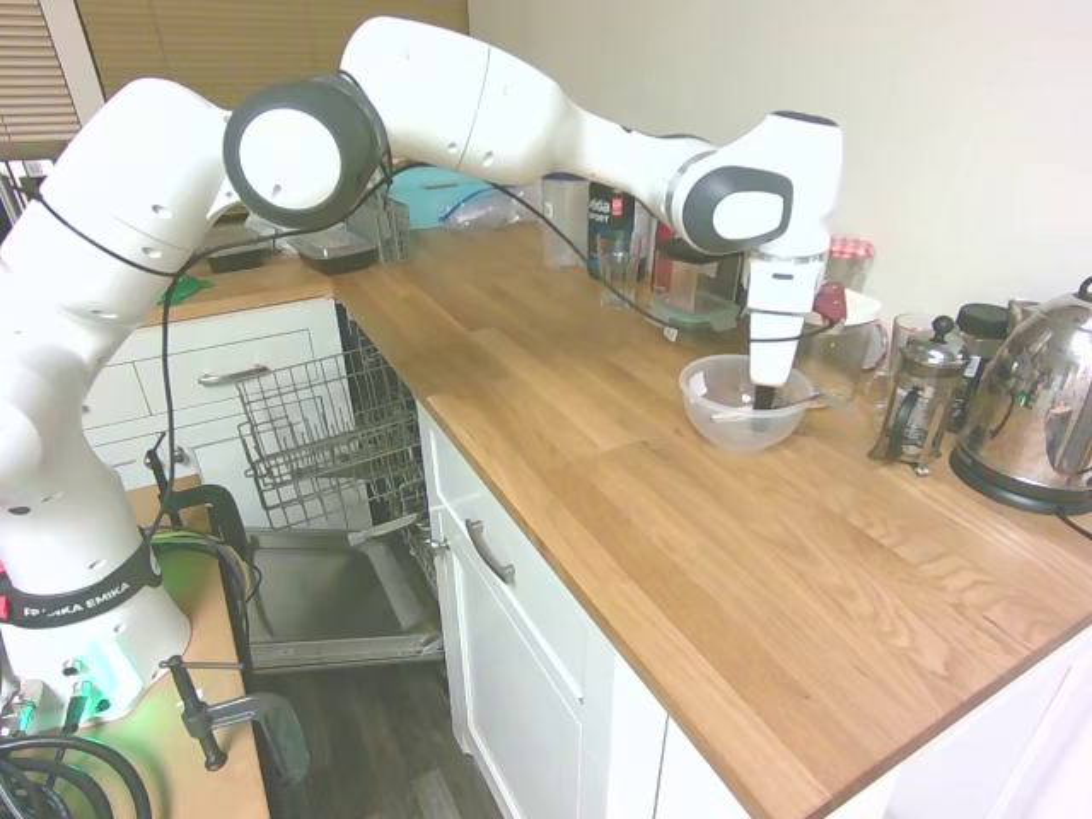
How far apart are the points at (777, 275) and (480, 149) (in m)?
0.33
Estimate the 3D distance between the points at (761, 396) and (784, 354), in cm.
10.1
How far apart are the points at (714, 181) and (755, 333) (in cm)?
15.7
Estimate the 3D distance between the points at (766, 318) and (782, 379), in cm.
6.6
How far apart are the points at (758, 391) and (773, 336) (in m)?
0.11
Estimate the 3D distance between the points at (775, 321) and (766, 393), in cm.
11.6
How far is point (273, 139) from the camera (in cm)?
45.9
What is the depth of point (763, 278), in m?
0.68
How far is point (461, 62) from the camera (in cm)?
52.0
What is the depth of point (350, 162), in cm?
48.7
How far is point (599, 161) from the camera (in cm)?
68.9
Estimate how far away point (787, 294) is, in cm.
65.6
